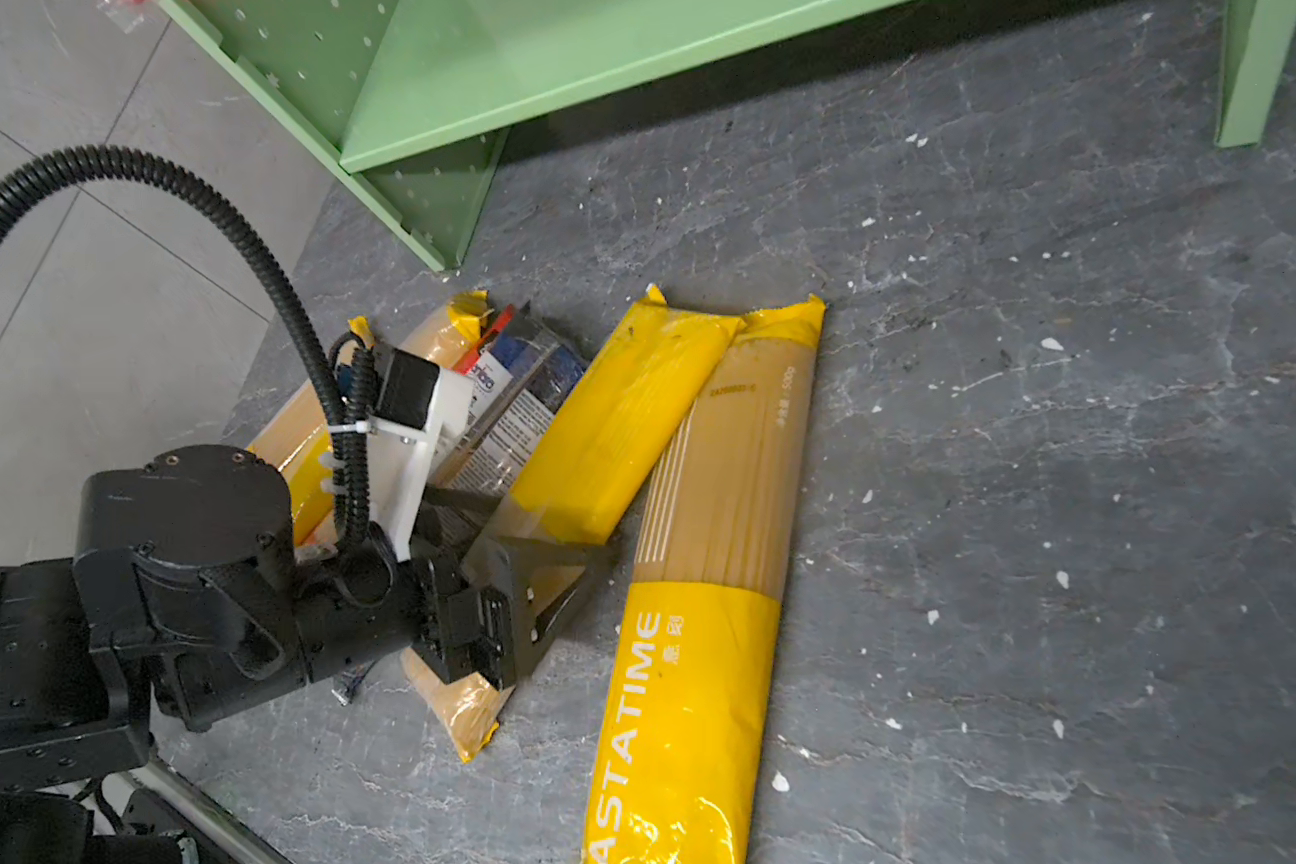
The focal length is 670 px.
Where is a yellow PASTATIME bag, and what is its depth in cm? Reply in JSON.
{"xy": [671, 801], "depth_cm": 30.0}
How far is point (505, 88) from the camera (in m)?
0.393
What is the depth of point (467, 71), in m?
0.422
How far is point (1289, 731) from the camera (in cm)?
22.8
